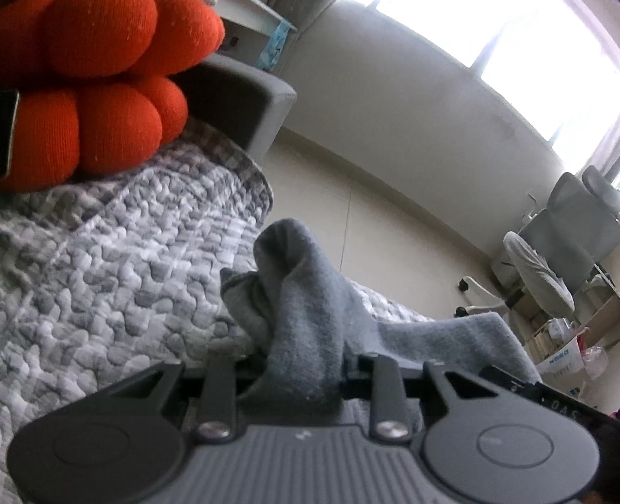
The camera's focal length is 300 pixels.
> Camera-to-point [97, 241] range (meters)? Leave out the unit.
0.21
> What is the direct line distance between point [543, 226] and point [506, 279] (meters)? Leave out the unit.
0.73
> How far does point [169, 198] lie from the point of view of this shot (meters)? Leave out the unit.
0.32
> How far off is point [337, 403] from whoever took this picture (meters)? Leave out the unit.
0.10
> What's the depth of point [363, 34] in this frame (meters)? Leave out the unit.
1.51
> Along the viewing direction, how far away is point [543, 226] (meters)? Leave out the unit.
1.28
